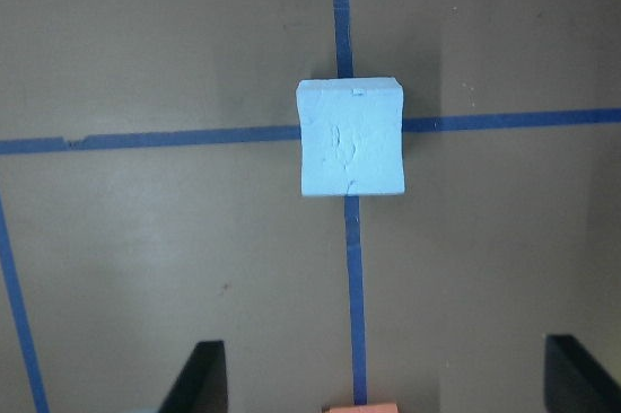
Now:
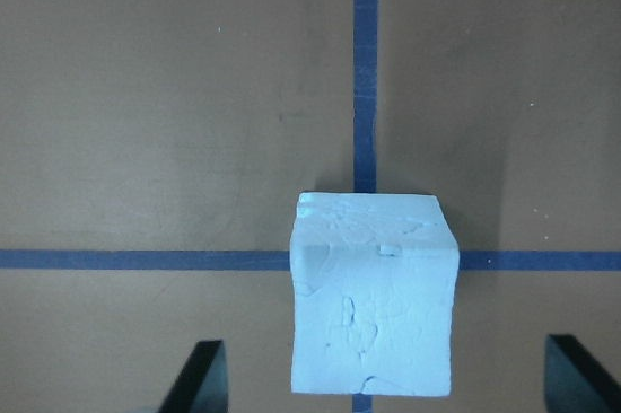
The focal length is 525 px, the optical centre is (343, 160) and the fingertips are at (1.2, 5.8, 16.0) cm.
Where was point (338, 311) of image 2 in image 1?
[329, 135]
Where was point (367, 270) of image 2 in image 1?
[346, 105]
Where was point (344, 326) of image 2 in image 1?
[334, 146]
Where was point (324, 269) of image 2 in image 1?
[318, 105]
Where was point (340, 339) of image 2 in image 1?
[331, 155]
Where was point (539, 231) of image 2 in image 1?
[468, 100]
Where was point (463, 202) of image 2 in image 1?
[414, 82]
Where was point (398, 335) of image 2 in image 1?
[368, 151]
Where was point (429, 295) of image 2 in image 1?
[386, 121]
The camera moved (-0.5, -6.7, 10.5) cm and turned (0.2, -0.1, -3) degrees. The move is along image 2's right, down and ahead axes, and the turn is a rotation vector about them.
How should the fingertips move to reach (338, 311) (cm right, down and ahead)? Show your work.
Match in image 1: (329, 135)
Lens distortion: small
With the camera's turn undone = (329, 135) rotated by (-0.2, 0.1, 3) degrees = (331, 136)
Parallax in y = 136 - 311 = -175 px
Pixels from centre = 136 - 160 = -24 px
Depth = (focal length * move down - pixels from centre * move ahead) / parallax = (525 * (-6.7) - (-24) * 10.5) / (-175) = (-3517.5 - (-252)) / (-175) = -3265.5 / (-175) = 18.7 cm
Right of the camera = (x - centre x) * depth / focal length = (338 - 343) * 18.7 / 525 = -0.2 cm
Down from the camera = (y - centre y) * depth / focal length = (311 - 160) * 18.7 / 525 = 5.4 cm
Offset = (right, down, depth) - fingertips = (-0.2, 5.4, 18.7) - (1.2, 5.8, 16.0) = (-1.4, -0.4, 2.7) cm
Would the fingertips close on that exact spot? no
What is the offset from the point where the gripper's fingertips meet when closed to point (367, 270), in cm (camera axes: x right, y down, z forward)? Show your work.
Match in image 1: (346, 105)
Lens distortion: small
With the camera's turn undone = (346, 105) rotated by (-0.2, 0.1, 3) degrees = (350, 107)
Parallax in y = 107 - 270 = -163 px
Pixels from centre = 107 - 160 = -53 px
Depth = (focal length * move down - pixels from centre * move ahead) / parallax = (525 * (-6.7) - (-53) * 10.5) / (-163) = (-3517.5 - (-556.5)) / (-163) = -2961 / (-163) = 18.2 cm
Right of the camera = (x - centre x) * depth / focal length = (367 - 343) * 18.2 / 525 = 0.8 cm
Down from the camera = (y - centre y) * depth / focal length = (270 - 160) * 18.2 / 525 = 3.8 cm
Offset = (right, down, depth) - fingertips = (0.8, 3.8, 18.2) - (1.2, 5.8, 16.0) = (-0.4, -2.0, 2.2) cm
Would the fingertips close on that exact spot? no
